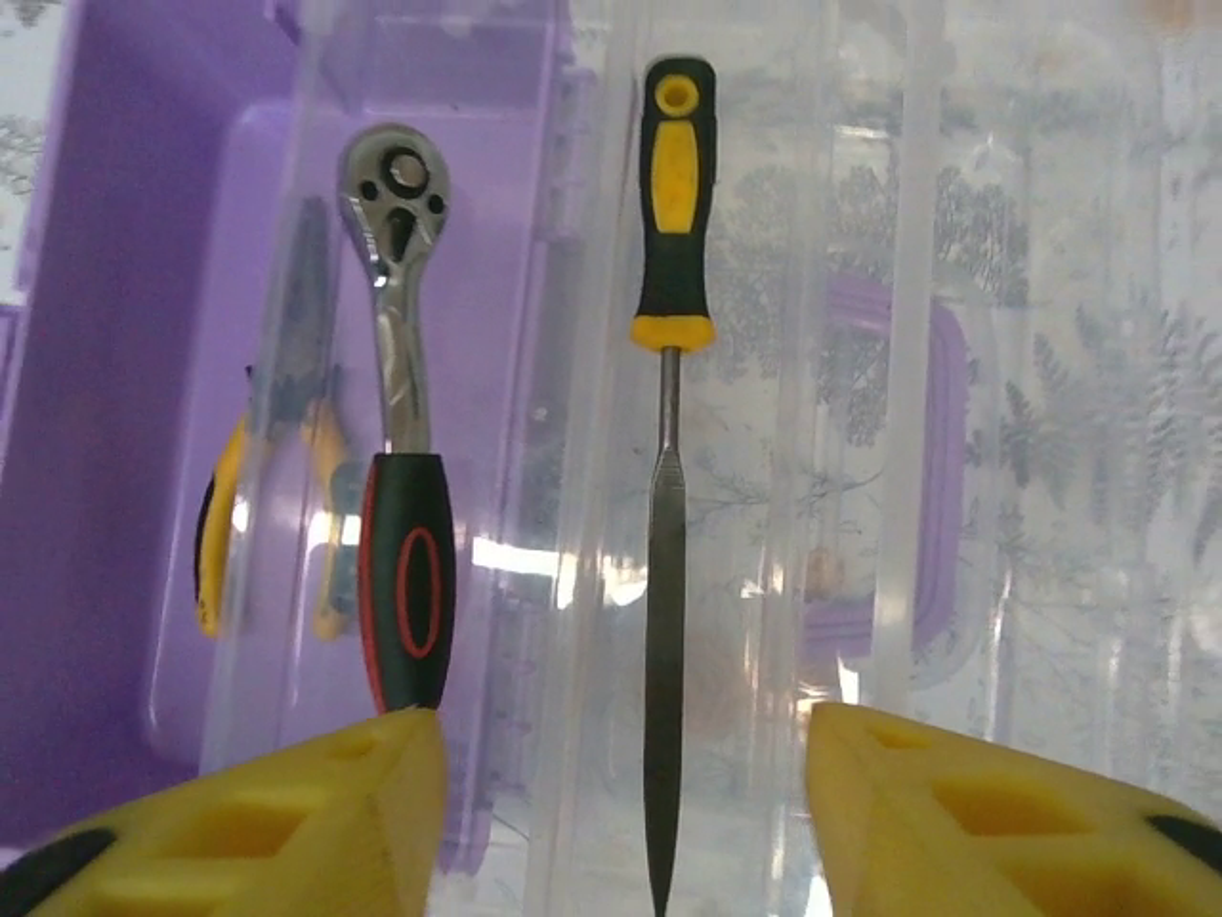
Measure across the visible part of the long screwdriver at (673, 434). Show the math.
Real span ≈ 16.2 cm
Edge pixels: (673, 58), (673, 874)
Apparent span = 874 - 58 = 816 px
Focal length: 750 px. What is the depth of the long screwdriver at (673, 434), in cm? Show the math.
Depth = focal length * real span / apparent span = 750 * 16.2 / 816 = 14.9 cm
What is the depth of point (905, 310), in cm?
26.3
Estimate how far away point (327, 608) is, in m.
0.267
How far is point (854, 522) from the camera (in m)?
0.257
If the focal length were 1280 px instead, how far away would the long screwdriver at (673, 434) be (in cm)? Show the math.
Depth = focal length * real span / apparent span = 1280 * 16.2 / 816 = 25.4 cm
